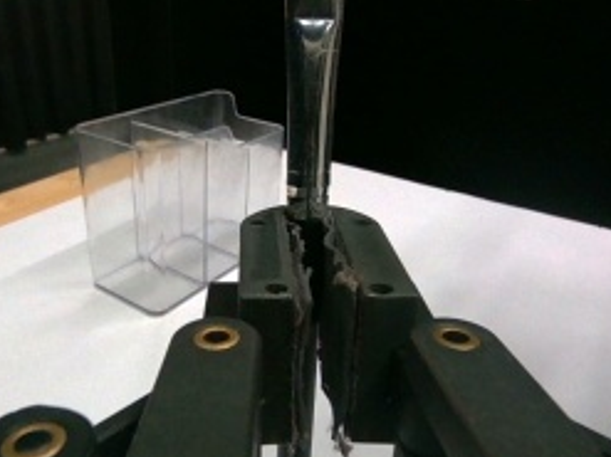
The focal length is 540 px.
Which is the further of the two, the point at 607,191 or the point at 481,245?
the point at 607,191

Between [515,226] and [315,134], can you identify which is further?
[515,226]

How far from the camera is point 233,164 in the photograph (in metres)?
0.321

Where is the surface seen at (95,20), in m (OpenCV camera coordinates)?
(-0.957, -0.945, 2.369)

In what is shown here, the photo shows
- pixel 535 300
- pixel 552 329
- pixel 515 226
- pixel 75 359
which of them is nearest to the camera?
pixel 75 359

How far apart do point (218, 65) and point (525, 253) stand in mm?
965

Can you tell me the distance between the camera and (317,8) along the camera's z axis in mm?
82

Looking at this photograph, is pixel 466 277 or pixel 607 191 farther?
pixel 607 191

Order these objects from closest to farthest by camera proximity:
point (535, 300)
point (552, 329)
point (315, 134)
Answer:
point (315, 134) → point (552, 329) → point (535, 300)

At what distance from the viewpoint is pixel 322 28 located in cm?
8.2

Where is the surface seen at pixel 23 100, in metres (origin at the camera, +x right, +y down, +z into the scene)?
(-1.214, -0.555, 2.209)

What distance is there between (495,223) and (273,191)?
0.198 meters

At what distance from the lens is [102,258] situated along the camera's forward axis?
31.0cm

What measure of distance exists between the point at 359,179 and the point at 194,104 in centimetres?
21.3

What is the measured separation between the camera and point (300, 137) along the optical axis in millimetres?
84

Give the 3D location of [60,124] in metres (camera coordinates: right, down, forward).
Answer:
(-1.140, -0.484, 2.405)

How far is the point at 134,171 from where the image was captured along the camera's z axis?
27.4 cm

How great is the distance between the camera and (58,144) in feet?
7.957

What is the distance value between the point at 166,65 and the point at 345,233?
137.1 centimetres

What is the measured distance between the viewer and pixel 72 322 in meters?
0.292

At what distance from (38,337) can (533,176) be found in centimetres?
68.2

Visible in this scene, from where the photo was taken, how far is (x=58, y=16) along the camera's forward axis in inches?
87.03

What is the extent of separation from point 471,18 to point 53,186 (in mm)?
586
